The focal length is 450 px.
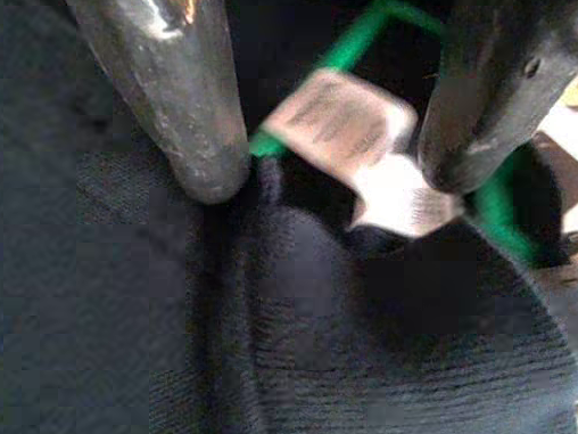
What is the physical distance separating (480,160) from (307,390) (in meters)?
0.05

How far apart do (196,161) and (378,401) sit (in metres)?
0.05

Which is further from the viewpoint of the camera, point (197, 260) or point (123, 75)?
point (197, 260)

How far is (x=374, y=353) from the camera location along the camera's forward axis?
0.244ft

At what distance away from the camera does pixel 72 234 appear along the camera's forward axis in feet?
0.30

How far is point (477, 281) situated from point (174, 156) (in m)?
0.06

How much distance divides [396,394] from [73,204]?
0.245ft

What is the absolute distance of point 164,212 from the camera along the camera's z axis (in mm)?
94

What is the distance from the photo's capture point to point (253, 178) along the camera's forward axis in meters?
0.10

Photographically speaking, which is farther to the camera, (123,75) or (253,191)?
(253,191)

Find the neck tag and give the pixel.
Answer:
(345, 127)

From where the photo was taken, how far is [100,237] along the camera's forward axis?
0.302 ft

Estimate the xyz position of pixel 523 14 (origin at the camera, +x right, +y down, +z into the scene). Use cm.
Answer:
(3.2, -2.8, 6.0)

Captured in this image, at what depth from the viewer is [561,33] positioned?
0.06 m

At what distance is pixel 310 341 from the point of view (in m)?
0.08

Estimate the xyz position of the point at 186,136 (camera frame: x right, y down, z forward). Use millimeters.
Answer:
(-16, -13, 72)

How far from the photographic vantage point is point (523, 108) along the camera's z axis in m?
0.07

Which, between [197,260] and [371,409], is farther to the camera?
[197,260]
